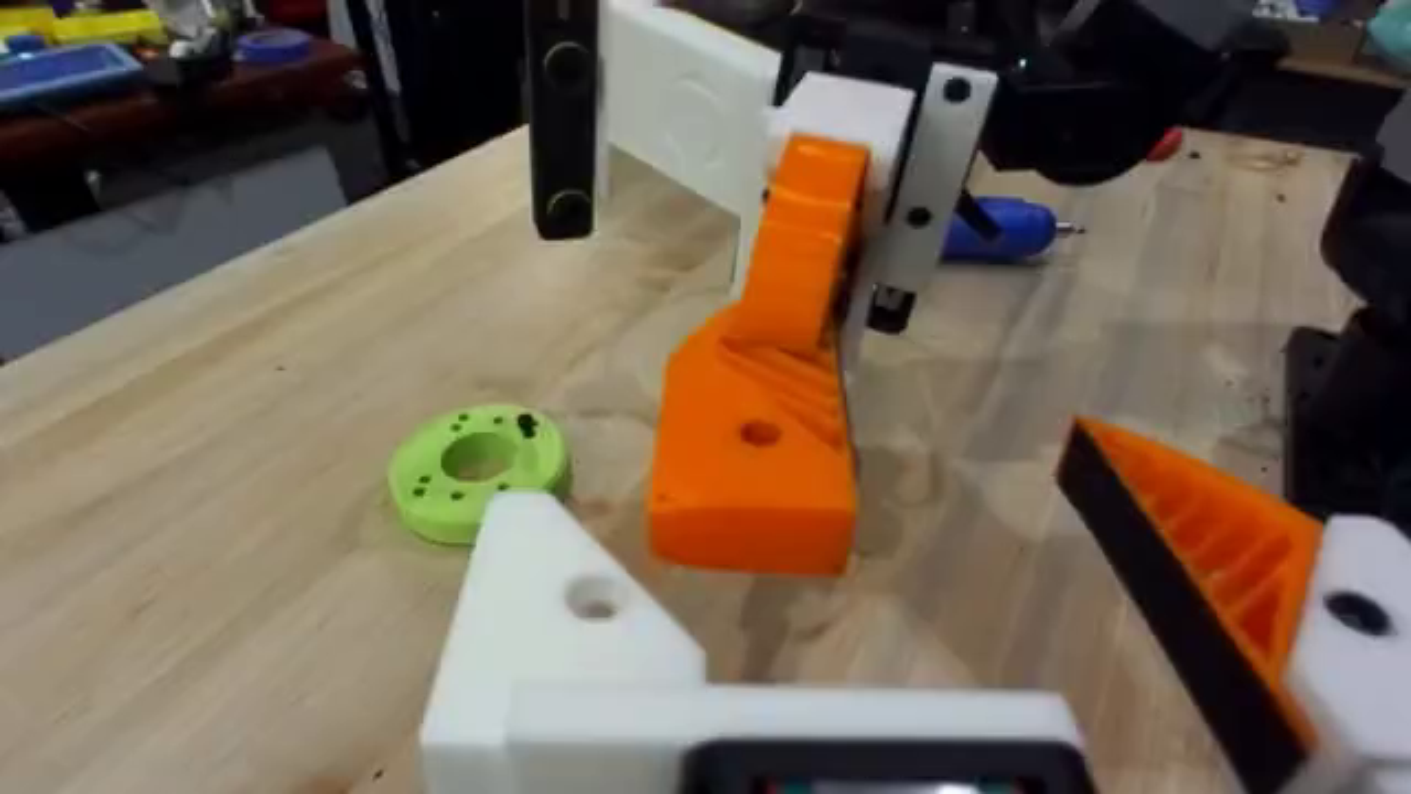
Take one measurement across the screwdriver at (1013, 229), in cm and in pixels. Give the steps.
True size ≈ 4.6 cm
Edge pixels: (1013, 197), (1013, 261)
Size in the image = 261 − 197 = 64 px
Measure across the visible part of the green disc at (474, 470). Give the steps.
True size ≈ 8.7 cm
Edge pixels: (400, 508), (557, 428)
Size in the image = √((557 − 400)² + (508 − 428)²) = 176 px
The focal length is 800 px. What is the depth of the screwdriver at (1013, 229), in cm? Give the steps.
Depth = focal length × true size / size in the image = 800 × 4.6 / 64 = 57.5 cm
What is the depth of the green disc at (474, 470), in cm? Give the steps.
Depth = focal length × true size / size in the image = 800 × 8.7 / 176 = 39.5 cm
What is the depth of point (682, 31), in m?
0.283
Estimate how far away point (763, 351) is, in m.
0.182
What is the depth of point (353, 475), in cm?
42.9
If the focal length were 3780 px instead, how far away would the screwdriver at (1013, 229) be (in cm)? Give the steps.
Depth = focal length × true size / size in the image = 3780 × 4.6 / 64 = 271.7 cm
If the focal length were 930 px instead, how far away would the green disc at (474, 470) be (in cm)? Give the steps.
Depth = focal length × true size / size in the image = 930 × 8.7 / 176 = 46.0 cm
